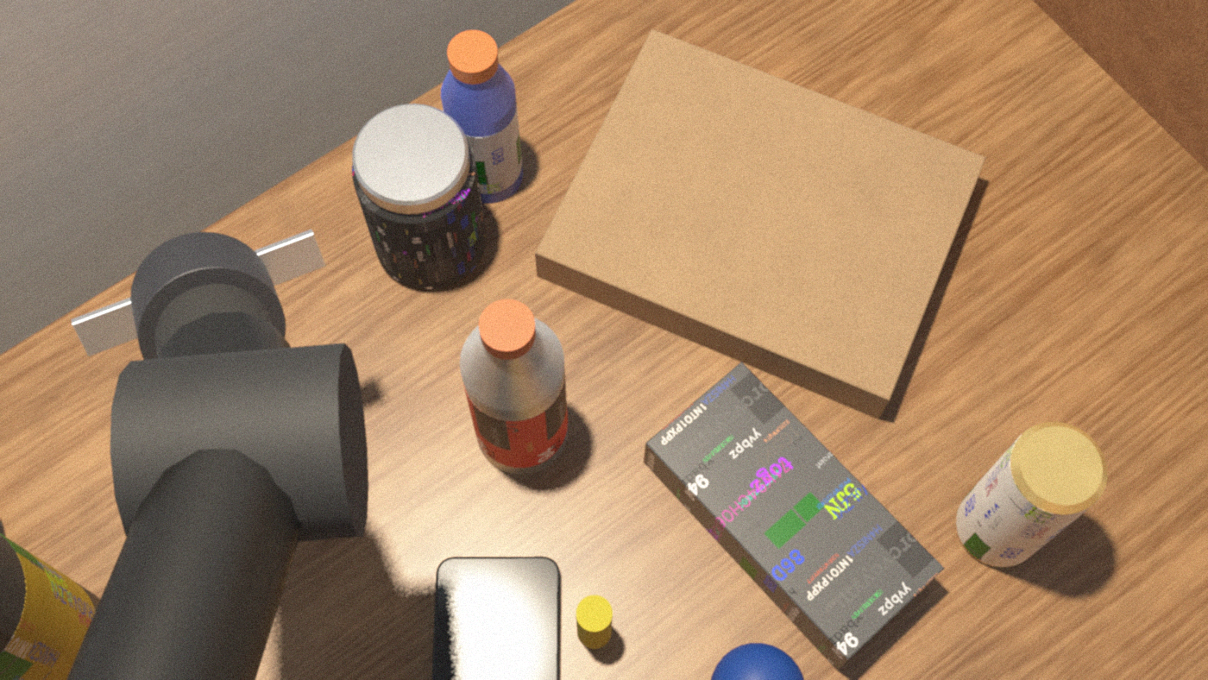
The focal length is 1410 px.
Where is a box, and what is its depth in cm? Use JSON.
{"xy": [761, 221], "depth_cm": 93.4}
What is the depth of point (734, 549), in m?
0.868
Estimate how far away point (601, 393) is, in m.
0.928
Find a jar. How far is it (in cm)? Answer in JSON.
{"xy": [419, 195], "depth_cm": 84.4}
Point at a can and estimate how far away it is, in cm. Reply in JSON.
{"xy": [1031, 494], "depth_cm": 76.7}
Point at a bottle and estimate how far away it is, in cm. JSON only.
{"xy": [485, 112], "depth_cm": 87.6}
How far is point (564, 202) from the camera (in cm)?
93.8
